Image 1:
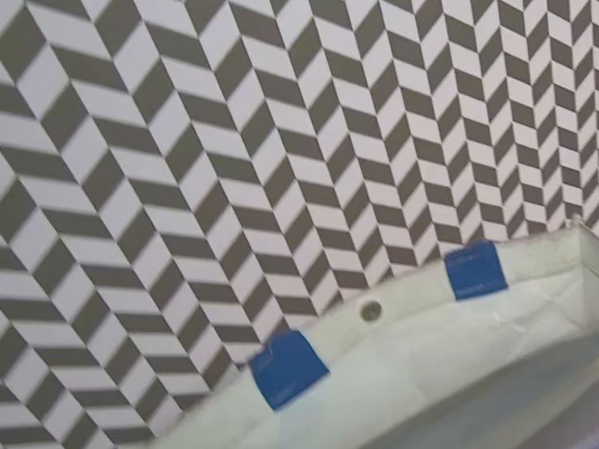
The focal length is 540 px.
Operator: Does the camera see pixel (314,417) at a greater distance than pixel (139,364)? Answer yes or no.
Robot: No
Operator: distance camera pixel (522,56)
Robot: 18.2 inches
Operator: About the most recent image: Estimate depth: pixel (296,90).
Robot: 17.1 inches
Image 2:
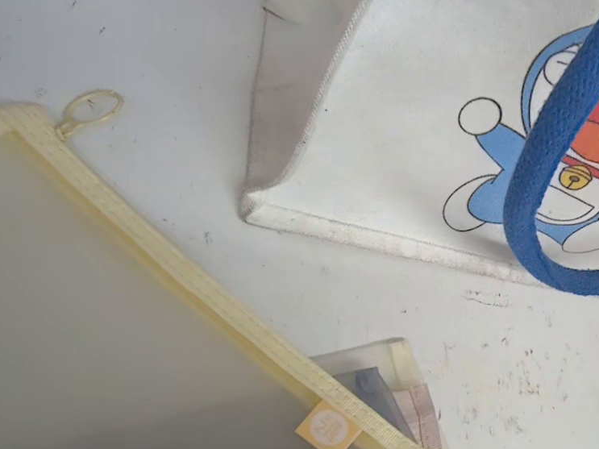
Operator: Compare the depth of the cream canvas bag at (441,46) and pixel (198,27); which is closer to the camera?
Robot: The cream canvas bag at (441,46)
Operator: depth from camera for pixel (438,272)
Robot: 13.7 inches
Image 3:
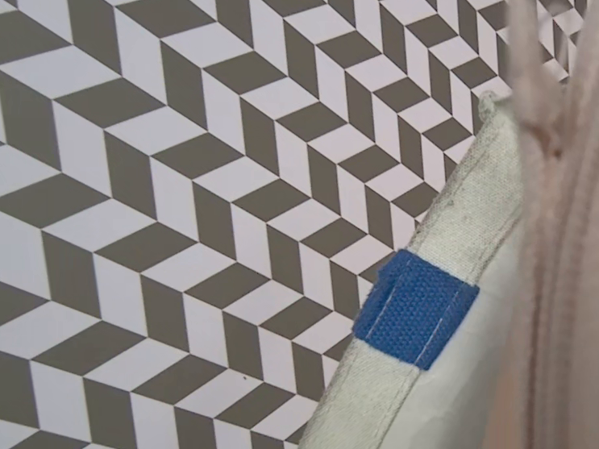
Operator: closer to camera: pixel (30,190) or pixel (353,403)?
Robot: Pixel (353,403)
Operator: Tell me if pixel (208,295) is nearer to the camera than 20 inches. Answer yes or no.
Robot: Yes
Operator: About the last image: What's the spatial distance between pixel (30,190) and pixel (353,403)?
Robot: 9.8 inches
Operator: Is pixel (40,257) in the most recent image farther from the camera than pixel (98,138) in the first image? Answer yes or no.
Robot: No
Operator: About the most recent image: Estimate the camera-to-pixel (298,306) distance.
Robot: 15.0 inches
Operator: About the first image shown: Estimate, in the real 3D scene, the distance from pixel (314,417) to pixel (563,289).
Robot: 7.5 inches
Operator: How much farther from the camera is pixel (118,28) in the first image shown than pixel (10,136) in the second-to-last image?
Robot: 3.7 inches
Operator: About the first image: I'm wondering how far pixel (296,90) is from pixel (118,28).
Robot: 4.4 inches
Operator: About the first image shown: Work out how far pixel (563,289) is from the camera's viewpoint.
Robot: 14.0 inches
